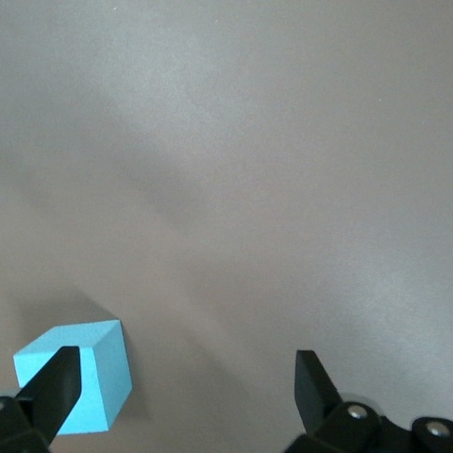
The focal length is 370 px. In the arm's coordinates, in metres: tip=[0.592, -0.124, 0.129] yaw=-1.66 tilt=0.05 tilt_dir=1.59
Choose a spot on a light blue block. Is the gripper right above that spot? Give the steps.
Light blue block: pixel (100, 342)
Spot straight below the gripper: (207, 291)
Error right in the picture ≈ -0.075 m
Error up in the picture ≈ -0.026 m
Picture right, in the arm's axes = (cos(yaw), sin(yaw)) = (cos(-1.66), sin(-1.66)) = (-0.089, -0.996)
Picture up, in the arm's axes = (-sin(yaw), cos(yaw)) = (0.996, -0.089)
Move = error right * picture right + error up * picture up = -0.075 * (-0.089, -0.996) + (-0.026) * (0.996, -0.089) = (-0.019, 0.077) m
New position = tip + move = (0.592, -0.124) + (-0.019, 0.077) = (0.573, -0.047) m
Distance to move = sqrt((-0.019)^2 + 0.077^2) = 0.079 m
Lined up (within 0.02 m)? 0.079 >= 0.02, so no
